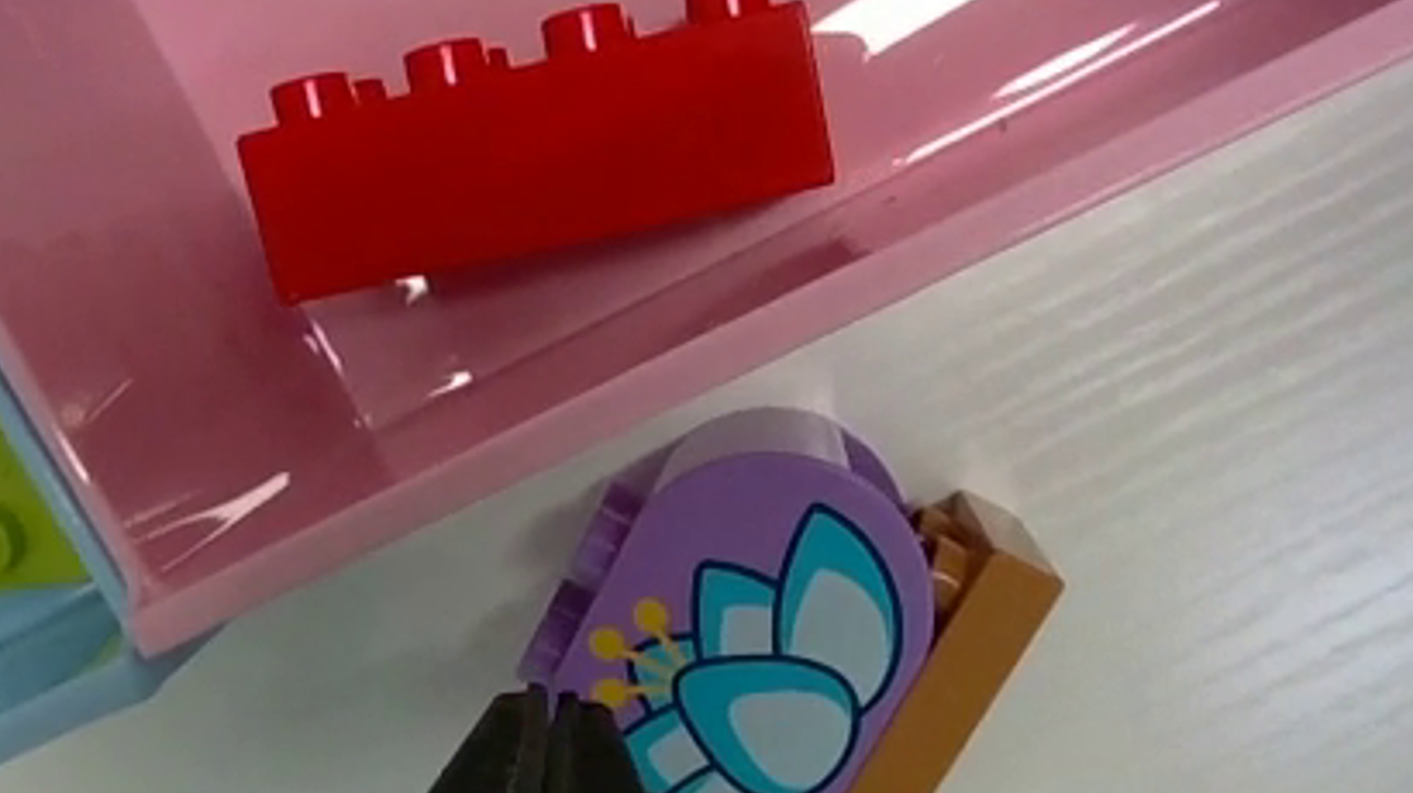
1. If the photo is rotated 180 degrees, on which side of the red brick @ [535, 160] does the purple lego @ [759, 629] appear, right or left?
left
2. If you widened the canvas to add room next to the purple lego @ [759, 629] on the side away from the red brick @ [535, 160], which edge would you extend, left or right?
right
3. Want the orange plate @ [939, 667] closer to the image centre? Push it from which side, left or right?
right
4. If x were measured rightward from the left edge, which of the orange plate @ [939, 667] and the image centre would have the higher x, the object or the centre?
the object
